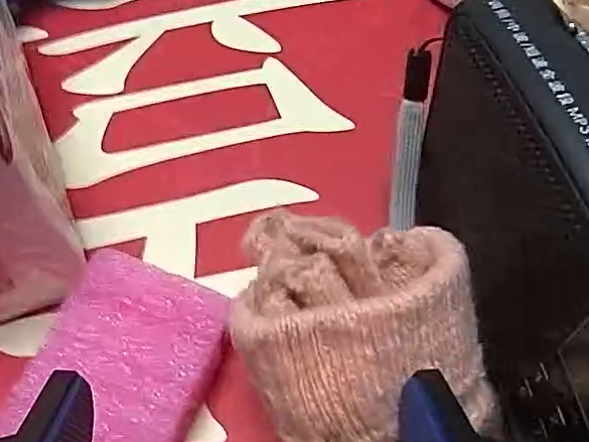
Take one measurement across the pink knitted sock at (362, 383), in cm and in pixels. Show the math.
True span ~ 5.0 cm
Edges: (262, 406), (483, 357)
Span in pixels = sqrt((483 - 262)**2 + (406 - 357)**2) = 226 px
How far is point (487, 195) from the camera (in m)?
0.15
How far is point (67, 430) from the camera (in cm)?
10.0
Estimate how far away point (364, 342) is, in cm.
12.0
